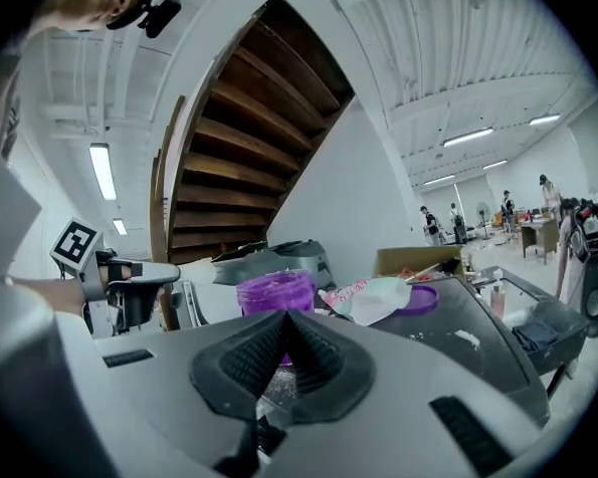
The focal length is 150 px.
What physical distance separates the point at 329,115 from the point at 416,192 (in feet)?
13.831

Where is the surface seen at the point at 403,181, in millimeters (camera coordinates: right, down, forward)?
(1166, -634, 1441)

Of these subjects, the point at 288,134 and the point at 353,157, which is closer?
the point at 288,134

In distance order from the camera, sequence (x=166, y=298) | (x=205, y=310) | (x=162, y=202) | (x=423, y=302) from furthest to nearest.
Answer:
(x=162, y=202) > (x=166, y=298) > (x=205, y=310) > (x=423, y=302)

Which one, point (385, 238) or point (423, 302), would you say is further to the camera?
point (385, 238)

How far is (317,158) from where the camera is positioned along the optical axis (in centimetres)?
158.4

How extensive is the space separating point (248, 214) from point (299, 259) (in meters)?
1.010

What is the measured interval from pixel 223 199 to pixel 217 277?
1022mm

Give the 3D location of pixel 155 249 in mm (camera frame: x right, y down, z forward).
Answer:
(-1372, 109, 1107)

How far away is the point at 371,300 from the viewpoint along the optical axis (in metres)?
0.339

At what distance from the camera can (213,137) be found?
844mm

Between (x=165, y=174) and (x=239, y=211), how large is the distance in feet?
2.974

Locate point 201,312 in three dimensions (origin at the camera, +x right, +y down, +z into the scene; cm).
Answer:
(-43.6, 33.7, 57.1)

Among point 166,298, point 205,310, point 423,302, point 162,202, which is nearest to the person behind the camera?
point 423,302

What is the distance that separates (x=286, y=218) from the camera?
6.182 ft

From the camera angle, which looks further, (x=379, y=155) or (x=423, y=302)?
(x=379, y=155)

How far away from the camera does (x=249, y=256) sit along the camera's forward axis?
683mm

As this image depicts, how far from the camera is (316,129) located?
1.425 metres

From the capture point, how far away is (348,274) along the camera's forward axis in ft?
5.012

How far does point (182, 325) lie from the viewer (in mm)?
671

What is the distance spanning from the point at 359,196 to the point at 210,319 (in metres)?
1.508

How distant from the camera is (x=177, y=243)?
127.9 centimetres

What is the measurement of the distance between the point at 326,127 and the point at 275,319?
188.9cm
